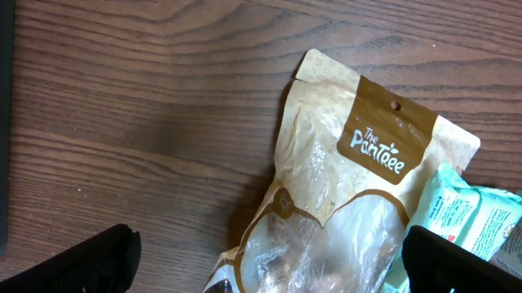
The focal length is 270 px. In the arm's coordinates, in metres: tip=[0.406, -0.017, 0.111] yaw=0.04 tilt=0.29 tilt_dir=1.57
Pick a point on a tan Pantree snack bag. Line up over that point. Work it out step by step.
Tan Pantree snack bag: at (364, 143)
Going straight down, the gripper lands at: (259, 165)
Offset right in the image ≈ 0.072 m
Offset up in the image ≈ 0.022 m
Image right, in the arm's axes = (cos(yaw), sin(yaw)) = (cos(0.04), sin(0.04)) = (0.999, 0.040)
Image up, in the arm's axes = (-sin(yaw), cos(yaw)) = (-0.040, 0.999)
Move = offset right · image right + offset up · image up = 0.072 · (0.999, 0.040) + 0.022 · (-0.040, 0.999) = (0.071, 0.025) m
New position = tip + move = (0.406, -0.017) + (0.071, 0.025) = (0.477, 0.008) m
Length of the move = √(0.071² + 0.025²) = 0.075 m
Already lined up (within 0.02 m)? 0.075 ≥ 0.02, so no
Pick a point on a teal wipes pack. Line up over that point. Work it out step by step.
Teal wipes pack: at (470, 214)
Going straight down, the gripper lands at: (259, 165)
Offset right in the image ≈ 0.146 m
Offset up in the image ≈ -0.026 m
Image right, in the arm's axes = (cos(yaw), sin(yaw)) = (cos(0.04), sin(0.04)) = (0.999, 0.040)
Image up, in the arm's axes = (-sin(yaw), cos(yaw)) = (-0.040, 0.999)
Move = offset right · image right + offset up · image up = 0.146 · (0.999, 0.040) + (-0.026) · (-0.040, 0.999) = (0.147, -0.020) m
New position = tip + move = (0.406, -0.017) + (0.147, -0.020) = (0.553, -0.037) m
Length of the move = √(0.147² + (-0.020)²) = 0.148 m
Already lined up (within 0.02 m)? 0.148 ≥ 0.02, so no
